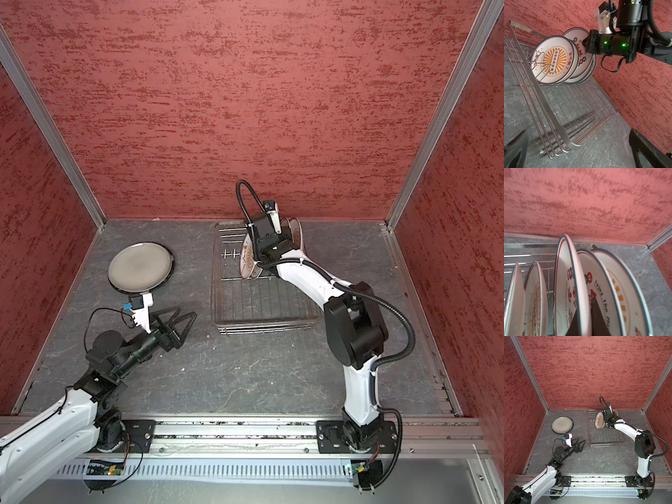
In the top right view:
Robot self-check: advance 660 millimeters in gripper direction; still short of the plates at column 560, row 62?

no

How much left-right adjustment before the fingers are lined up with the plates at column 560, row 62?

left 0.061 meters

